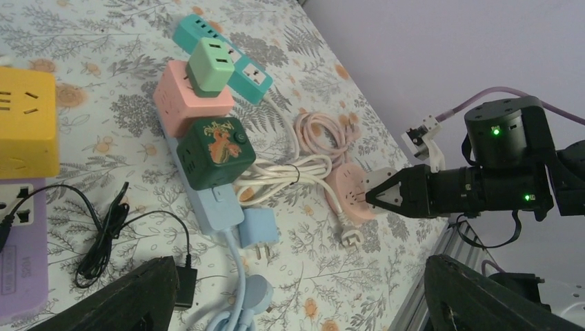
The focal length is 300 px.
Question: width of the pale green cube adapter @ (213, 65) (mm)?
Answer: It measures about 45 mm.

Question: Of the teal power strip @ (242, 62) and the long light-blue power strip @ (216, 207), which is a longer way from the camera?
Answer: Looks like the teal power strip.

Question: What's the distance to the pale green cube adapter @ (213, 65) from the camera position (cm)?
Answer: The pale green cube adapter @ (213, 65) sits about 27.5 cm away.

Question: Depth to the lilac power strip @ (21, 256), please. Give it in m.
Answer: It's 0.210 m away.

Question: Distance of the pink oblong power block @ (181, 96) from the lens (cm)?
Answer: 29.4 cm from the camera.

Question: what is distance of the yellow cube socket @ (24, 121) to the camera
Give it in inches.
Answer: Maybe 7.7 in.

